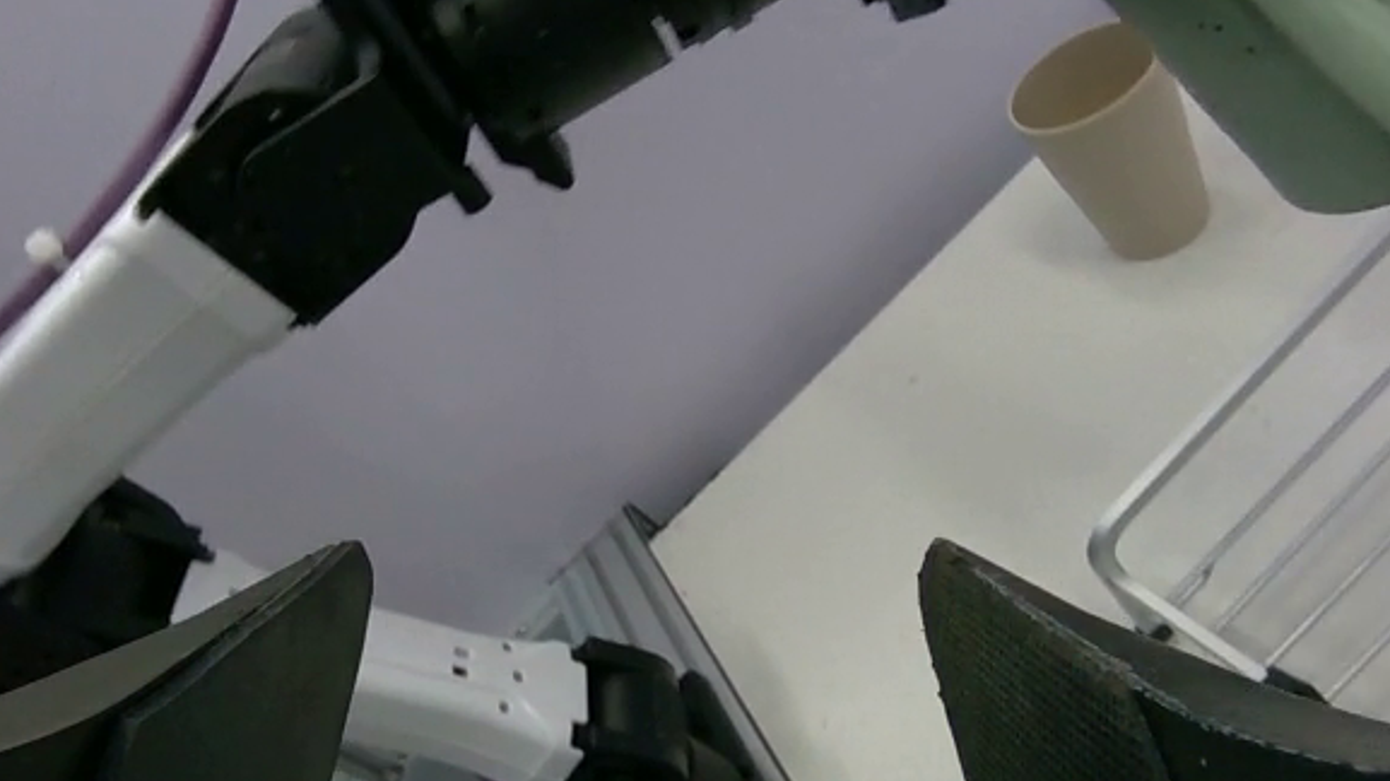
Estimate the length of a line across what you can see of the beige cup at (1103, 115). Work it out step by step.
True size ≈ 14.4 cm
Endpoints: (1054, 48), (1194, 239)
Apparent size = √((1194 - 1054)² + (239 - 48)²) = 237 px
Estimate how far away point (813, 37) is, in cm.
66.8
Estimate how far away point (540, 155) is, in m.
0.264
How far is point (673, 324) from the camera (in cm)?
73.5
